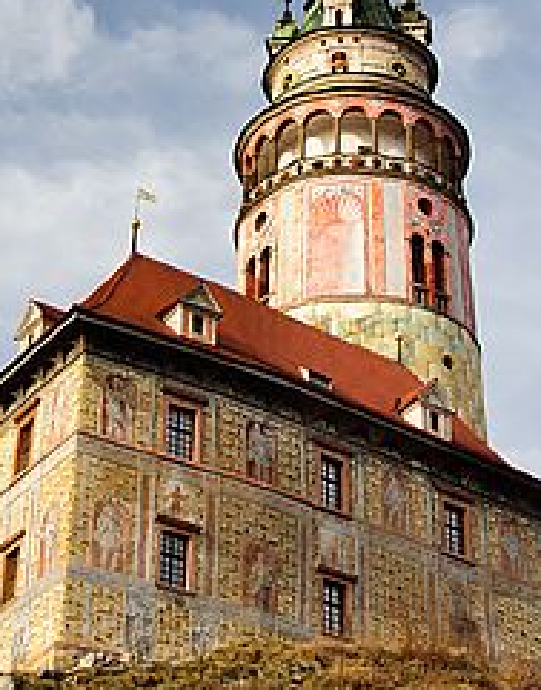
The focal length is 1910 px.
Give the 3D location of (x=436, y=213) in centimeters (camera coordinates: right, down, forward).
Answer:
(479, -378, 5483)

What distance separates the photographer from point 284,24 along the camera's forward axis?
6474 cm

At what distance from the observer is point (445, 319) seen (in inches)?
2081

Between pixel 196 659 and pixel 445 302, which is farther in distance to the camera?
pixel 445 302

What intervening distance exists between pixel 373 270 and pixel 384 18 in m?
12.1

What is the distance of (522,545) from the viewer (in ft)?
143

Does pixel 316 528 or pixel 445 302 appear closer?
pixel 316 528

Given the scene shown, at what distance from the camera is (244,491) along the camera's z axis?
38.4 metres

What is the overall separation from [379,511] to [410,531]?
2.93 feet

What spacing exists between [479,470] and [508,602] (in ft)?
9.60

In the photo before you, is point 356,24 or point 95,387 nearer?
point 95,387

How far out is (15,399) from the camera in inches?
1547

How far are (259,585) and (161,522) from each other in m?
2.43

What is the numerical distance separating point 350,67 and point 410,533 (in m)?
21.3

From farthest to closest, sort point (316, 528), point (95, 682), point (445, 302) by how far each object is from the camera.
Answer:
point (445, 302) > point (316, 528) > point (95, 682)

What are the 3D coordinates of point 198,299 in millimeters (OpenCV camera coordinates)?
(-1503, -965, 40188)

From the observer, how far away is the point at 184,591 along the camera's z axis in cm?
3650

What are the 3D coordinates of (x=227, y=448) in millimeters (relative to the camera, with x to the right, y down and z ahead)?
(-856, 2044, 38528)

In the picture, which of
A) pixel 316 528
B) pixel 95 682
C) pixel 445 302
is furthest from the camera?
pixel 445 302

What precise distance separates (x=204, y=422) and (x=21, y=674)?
7560 mm

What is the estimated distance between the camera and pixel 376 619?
3942 cm

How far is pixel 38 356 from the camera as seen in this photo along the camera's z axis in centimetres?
3818

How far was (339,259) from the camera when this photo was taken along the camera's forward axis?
176 feet
